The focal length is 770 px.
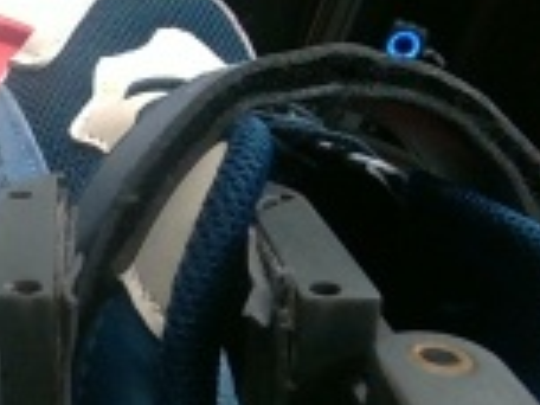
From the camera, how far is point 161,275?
98 millimetres

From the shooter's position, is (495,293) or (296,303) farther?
(495,293)

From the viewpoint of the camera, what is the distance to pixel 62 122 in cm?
14.2

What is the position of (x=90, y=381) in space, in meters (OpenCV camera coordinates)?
(-0.023, 0.023, 0.095)

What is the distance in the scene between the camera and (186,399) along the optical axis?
93 millimetres

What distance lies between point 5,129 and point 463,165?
80mm

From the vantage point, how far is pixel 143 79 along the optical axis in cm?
15.5

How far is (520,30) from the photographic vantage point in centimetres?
148.9

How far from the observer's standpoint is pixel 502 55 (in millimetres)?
1506

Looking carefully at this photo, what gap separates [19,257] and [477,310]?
0.071m

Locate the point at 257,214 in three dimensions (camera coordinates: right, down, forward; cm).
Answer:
(-0.2, 0.2, 10.0)

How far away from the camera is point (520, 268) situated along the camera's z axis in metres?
0.115

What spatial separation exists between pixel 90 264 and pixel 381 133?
5.3 cm

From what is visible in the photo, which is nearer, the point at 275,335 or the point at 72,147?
the point at 275,335

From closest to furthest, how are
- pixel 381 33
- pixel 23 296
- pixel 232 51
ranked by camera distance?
pixel 23 296 → pixel 232 51 → pixel 381 33

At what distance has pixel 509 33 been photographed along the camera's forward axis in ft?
4.923

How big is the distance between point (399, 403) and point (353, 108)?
50 millimetres

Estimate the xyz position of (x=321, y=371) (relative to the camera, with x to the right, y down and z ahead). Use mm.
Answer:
(5, 18, 84)

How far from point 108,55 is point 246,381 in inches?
3.52

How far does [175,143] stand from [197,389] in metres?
0.031

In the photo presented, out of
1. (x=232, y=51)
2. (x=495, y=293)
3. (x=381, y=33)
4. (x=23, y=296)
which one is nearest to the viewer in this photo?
(x=23, y=296)

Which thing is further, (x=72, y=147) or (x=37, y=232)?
(x=72, y=147)

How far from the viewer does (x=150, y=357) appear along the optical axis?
0.317 feet
